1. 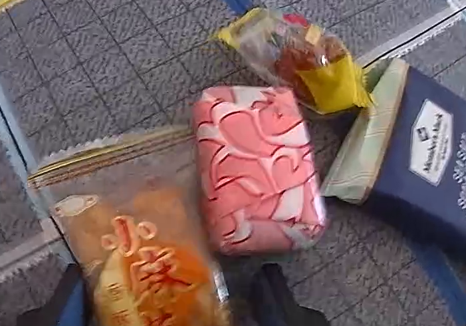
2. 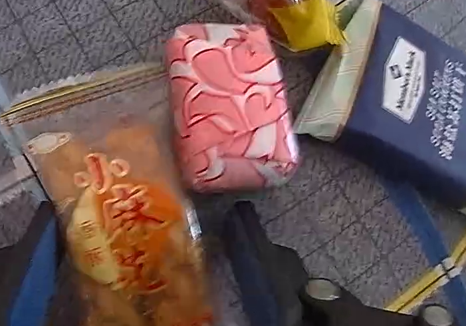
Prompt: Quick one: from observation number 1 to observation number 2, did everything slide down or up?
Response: Up

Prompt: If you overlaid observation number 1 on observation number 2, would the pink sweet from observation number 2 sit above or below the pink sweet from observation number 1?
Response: Above

